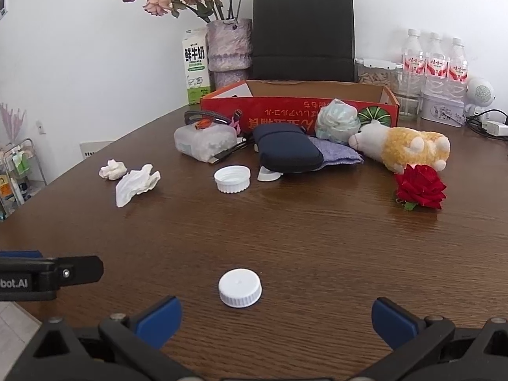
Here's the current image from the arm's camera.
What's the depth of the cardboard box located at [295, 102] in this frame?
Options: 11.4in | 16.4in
16.4in

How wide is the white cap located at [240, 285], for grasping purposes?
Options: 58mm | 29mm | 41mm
29mm

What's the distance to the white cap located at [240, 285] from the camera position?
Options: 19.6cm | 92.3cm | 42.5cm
19.6cm

